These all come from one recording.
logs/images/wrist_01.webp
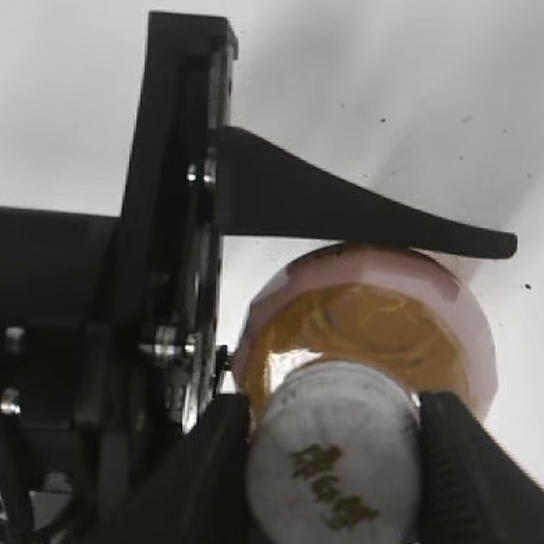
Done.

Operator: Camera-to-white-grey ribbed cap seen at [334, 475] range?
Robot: 10.4 cm
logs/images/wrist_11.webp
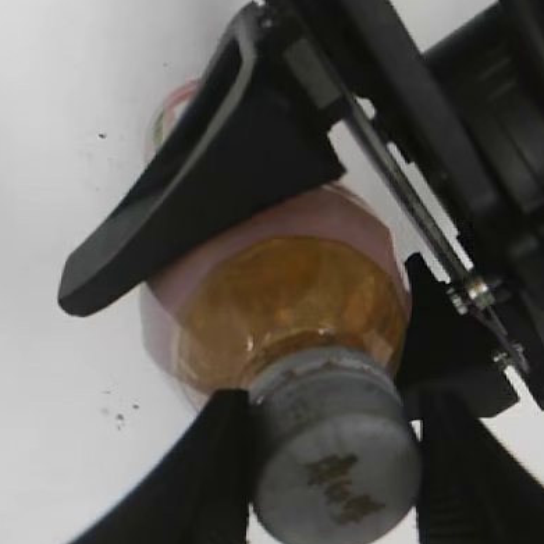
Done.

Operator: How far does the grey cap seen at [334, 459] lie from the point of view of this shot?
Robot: 10.5 cm
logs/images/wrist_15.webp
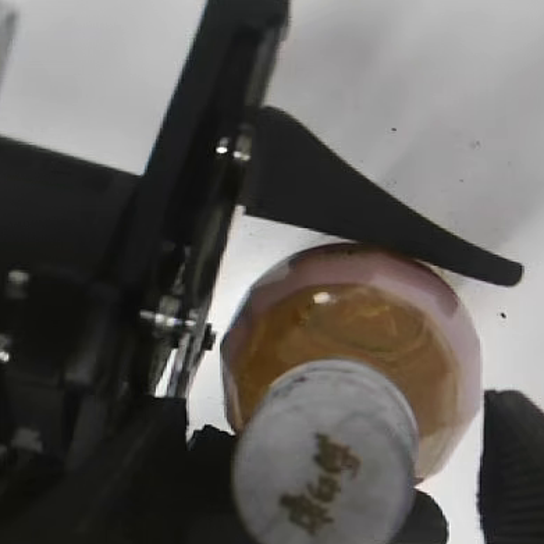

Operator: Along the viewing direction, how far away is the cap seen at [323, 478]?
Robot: 10.3 cm
